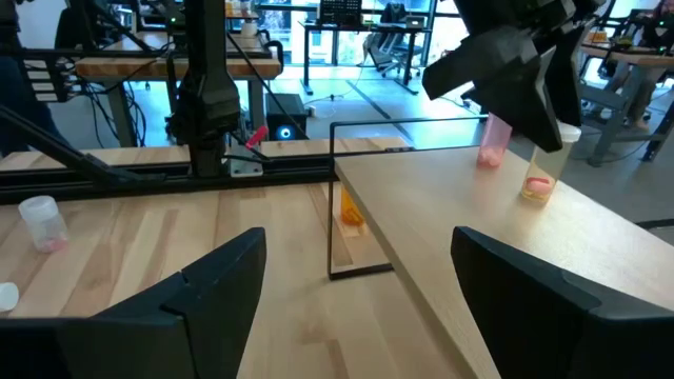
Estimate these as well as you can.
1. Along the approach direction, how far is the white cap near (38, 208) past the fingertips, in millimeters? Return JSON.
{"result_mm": 246}
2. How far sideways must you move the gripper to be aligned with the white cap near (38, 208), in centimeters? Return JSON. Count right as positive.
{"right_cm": -34.2}
